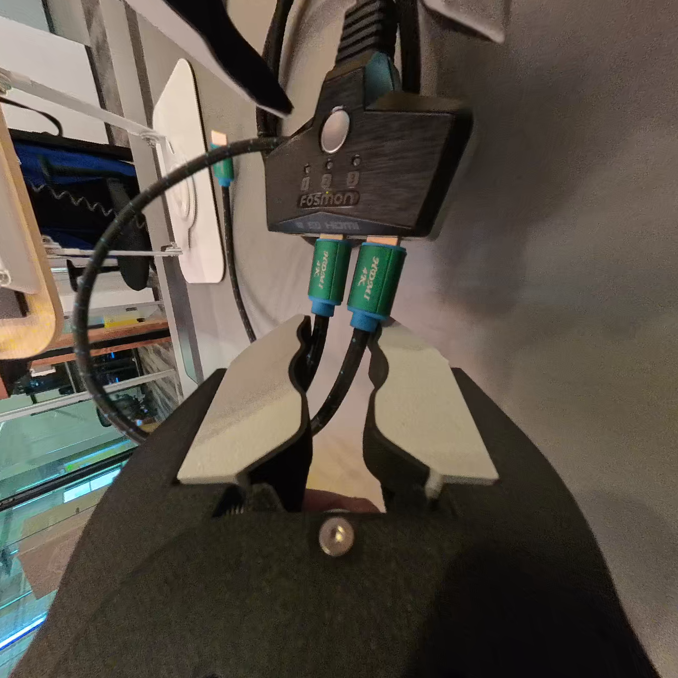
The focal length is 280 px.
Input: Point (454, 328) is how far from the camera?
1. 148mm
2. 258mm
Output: 1
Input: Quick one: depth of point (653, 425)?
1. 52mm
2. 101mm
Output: 2
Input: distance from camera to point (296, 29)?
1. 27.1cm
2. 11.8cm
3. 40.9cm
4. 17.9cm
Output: 4
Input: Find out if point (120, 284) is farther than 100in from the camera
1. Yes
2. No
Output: 1
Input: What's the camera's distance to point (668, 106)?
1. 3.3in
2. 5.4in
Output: 1
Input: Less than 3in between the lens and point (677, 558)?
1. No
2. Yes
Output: 1
